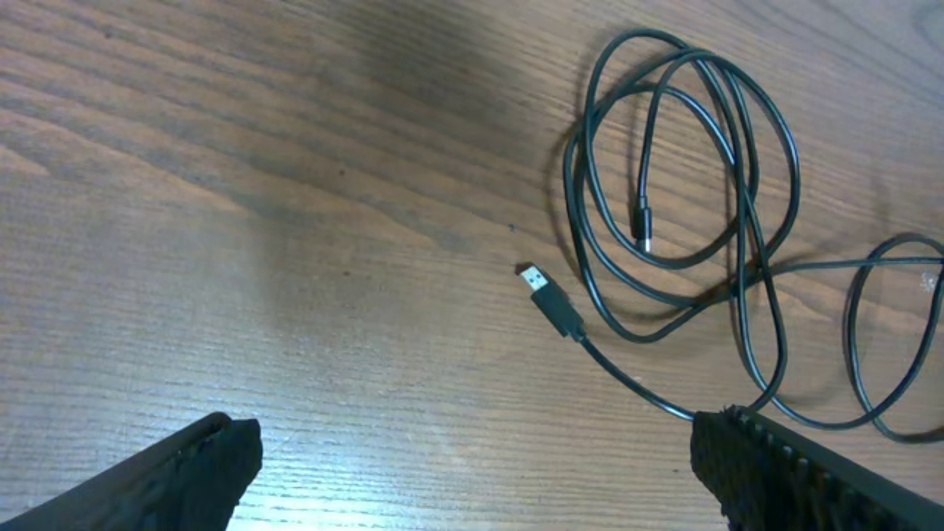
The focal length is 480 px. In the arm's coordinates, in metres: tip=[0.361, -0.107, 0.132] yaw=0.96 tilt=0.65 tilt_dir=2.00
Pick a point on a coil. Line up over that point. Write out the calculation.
Coil: at (693, 176)
Going straight down, the gripper lands at: (367, 363)
Gap right in the image ≈ 0.197 m
Gap up in the image ≈ 0.111 m
Image right, in the arm's axes = (cos(yaw), sin(yaw)) = (cos(0.96), sin(0.96)) = (0.574, 0.819)
Image up, in the arm's axes = (-sin(yaw), cos(yaw)) = (-0.819, 0.574)
Move = gap right × image right + gap up × image up = 0.197 × (0.574, 0.819) + 0.111 × (-0.819, 0.574) = (0.022, 0.225) m
New position = tip + move = (0.361, -0.107) + (0.022, 0.225) = (0.383, 0.118) m
Length of the move = √(0.022² + 0.225²) = 0.226 m
Lined up already (within 0.02 m)? 0.226 ≥ 0.02, so no
